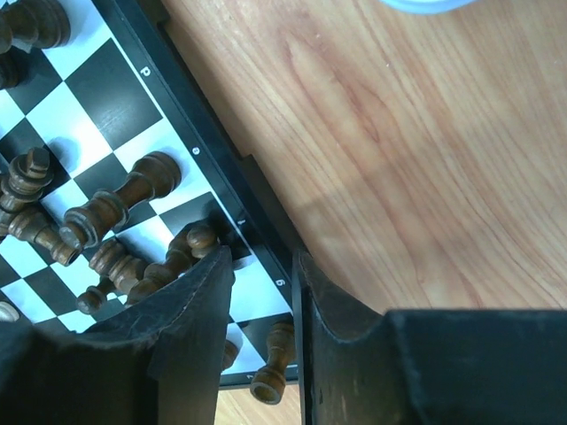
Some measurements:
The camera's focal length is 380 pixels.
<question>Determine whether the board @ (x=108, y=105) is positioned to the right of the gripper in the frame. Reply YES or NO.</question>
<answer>NO</answer>
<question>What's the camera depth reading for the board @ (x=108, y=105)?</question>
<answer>0.144 m from the camera.</answer>
